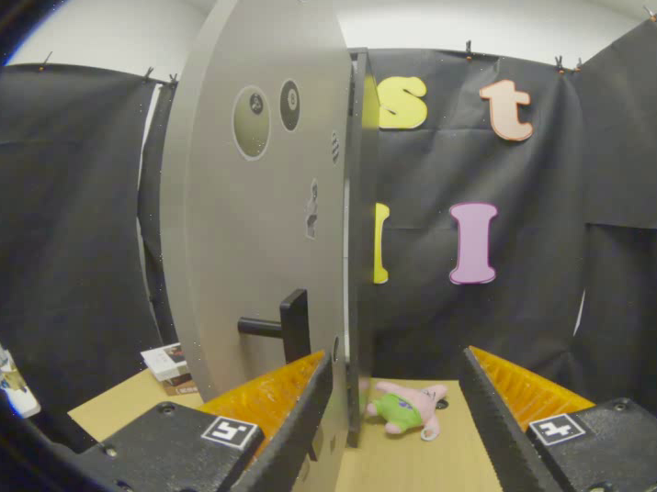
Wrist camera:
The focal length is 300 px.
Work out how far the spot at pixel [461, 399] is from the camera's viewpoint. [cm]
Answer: 75.5 cm.
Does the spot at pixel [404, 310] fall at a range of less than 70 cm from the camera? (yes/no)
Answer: No.
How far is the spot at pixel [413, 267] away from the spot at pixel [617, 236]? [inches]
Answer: 29.0 in.
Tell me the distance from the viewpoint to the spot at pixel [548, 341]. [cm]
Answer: 87.1 cm.
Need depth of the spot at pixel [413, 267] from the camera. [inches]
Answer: 39.5 in.
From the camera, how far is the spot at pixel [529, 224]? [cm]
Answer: 86.4 cm.
